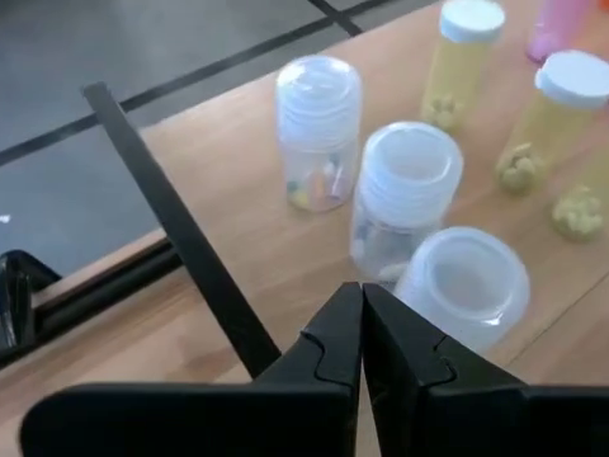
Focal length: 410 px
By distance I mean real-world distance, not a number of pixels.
Quick check: how far is the spot at (103, 24) from the spot at (585, 325)?

Around 2193mm.

Can you tell how far the spot at (585, 325) is from the camera?

Around 303mm.

So how far away from us is the spot at (319, 23) in this picture?

Around 1870mm.

